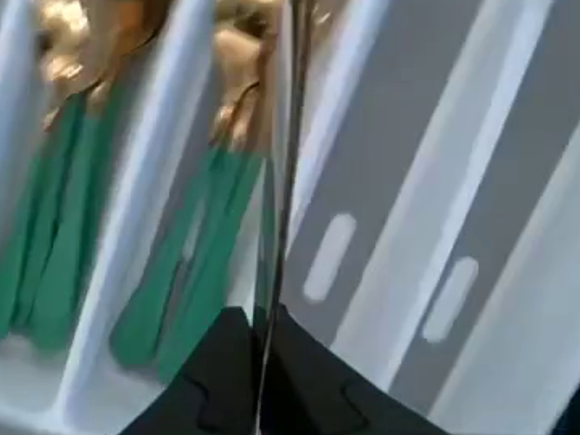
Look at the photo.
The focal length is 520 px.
- What depth does the camera see the spot at pixel (253, 131) at (cm)? A rough figure will do. Number only.
= 22
- Please estimate how far the spot at pixel (434, 316) lies from the spot at pixel (311, 158). Give it in cm. A rough figure will do. Number only.
= 9
- Which object has the greater depth, the spot at pixel (99, 37) or the spot at pixel (434, 316)?
= spot at pixel (434, 316)
- Work out how far the spot at pixel (41, 253) is from the camera's viewpoint. Give it in cm. A rough figure will do. Number only.
= 21
- Which is closer to where the photo was taken from, the spot at pixel (342, 381) or the spot at pixel (202, 198)?
= spot at pixel (342, 381)
